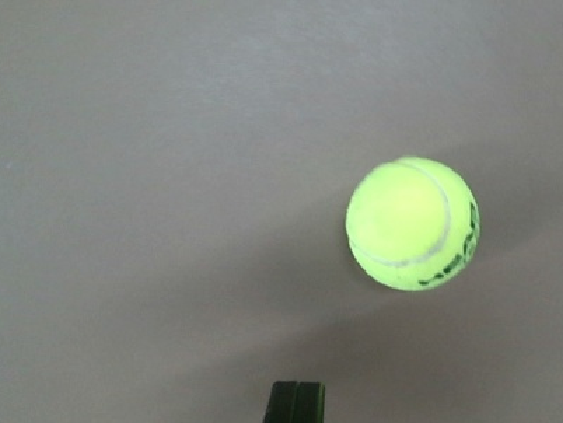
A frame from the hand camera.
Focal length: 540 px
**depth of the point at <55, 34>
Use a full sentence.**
Along the camera's viewing axis, the point at <55, 34> is 30 cm out.

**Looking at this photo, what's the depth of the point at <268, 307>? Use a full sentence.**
By my estimate, the point at <268, 307> is 31 cm from the camera.

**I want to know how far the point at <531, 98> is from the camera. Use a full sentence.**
The estimated depth of the point at <531, 98> from the camera is 29 cm.

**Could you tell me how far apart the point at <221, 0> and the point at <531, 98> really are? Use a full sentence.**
The distance separating the point at <221, 0> and the point at <531, 98> is roughly 18 cm.

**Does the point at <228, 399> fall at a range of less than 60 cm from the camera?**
yes

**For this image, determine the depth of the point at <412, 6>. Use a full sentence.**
Measured from the camera, the point at <412, 6> is 29 cm away.

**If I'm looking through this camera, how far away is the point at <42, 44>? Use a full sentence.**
The camera is separated from the point at <42, 44> by 31 cm.

